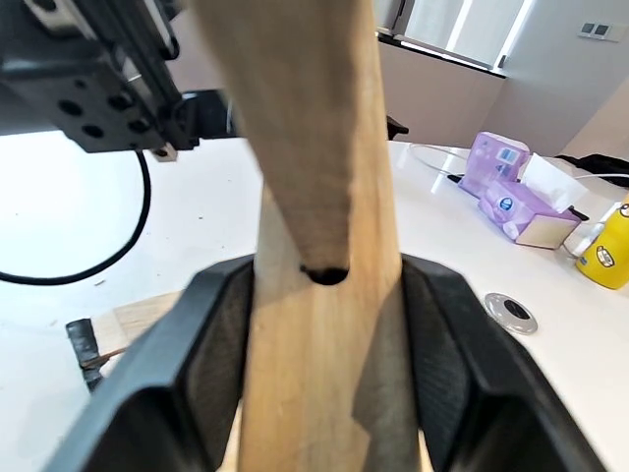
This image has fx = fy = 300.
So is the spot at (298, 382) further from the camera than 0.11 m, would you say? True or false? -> false
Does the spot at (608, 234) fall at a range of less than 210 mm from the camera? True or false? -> false
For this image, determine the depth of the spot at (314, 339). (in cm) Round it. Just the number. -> 8
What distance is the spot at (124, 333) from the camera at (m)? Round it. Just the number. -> 0.20
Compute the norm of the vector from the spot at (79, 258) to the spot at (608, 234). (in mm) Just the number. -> 645
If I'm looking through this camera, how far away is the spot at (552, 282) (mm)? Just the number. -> 412
